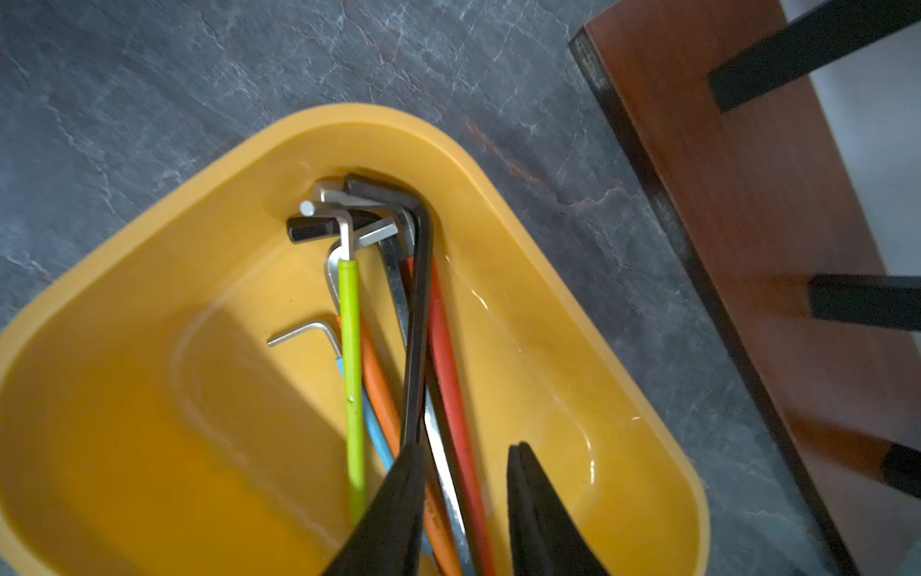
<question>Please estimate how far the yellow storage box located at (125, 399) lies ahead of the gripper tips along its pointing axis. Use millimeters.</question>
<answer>Estimated 21 mm.</answer>
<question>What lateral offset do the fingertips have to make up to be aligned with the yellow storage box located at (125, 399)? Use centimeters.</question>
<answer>My estimate is 11.9 cm left.</answer>
